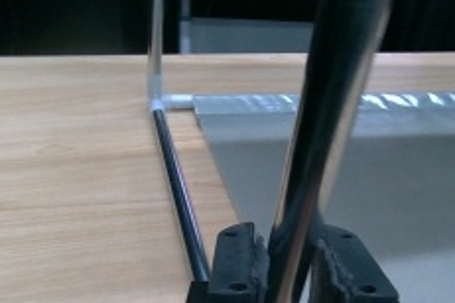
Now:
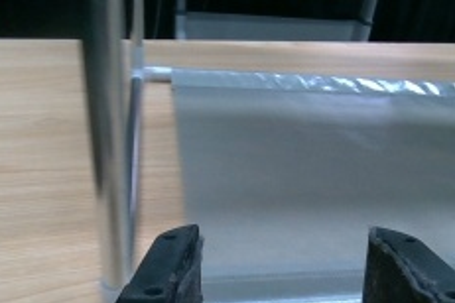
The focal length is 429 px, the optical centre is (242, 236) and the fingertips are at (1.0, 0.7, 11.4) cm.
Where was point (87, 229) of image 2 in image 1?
[95, 276]
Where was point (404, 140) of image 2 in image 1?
[434, 161]
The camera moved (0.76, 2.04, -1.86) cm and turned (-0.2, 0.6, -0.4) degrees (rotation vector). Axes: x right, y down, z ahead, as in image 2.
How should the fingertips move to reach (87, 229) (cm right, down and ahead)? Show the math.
Match in image 1: (95, 276)
Lens distortion: small
Corrected for the turn = (95, 276) rotated by (0.2, -0.6, 0.4) degrees = (90, 274)
Parallax in y = 274 - 229 = 45 px
Pixels from centre = 274 - 236 = 38 px
Depth = (focal length * move down - pixels from centre * move ahead) / parallax = (429 * 2.04 - 38 * (-1.86)) / 45 = (875.16 - (-70.68)) / 45 = 945.84 / 45 = 21.0 cm
Right of the camera = (x - centre x) * depth / focal length = (87 - 242) * 21.0 / 429 = -7.6 cm
Down from the camera = (y - centre y) * depth / focal length = (229 - 236) * 21.0 / 429 = -0.3 cm
From the fingertips = (right, down, depth) - fingertips = (-7.6, -0.3, 21.0) - (1.0, 0.7, 11.4) = (-8.6, -1.0, 9.6) cm
Would the fingertips close on that exact spot? no
